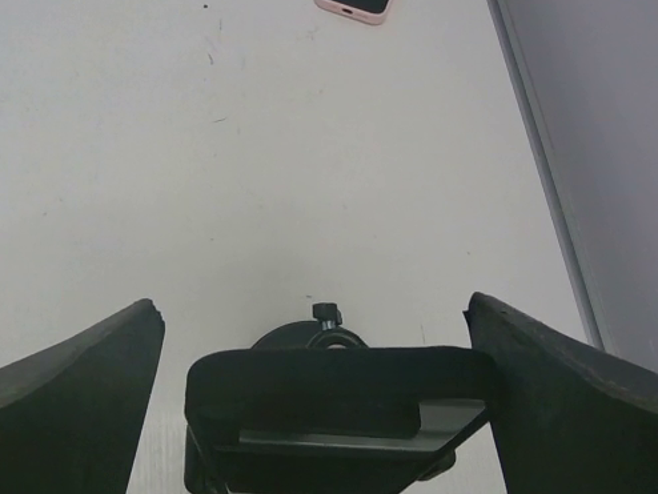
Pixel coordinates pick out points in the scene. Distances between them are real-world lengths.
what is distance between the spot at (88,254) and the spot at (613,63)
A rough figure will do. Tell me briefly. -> It's about 18 inches.
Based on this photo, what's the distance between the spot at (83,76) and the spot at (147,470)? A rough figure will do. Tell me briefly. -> 13 inches
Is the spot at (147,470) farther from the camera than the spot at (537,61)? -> no
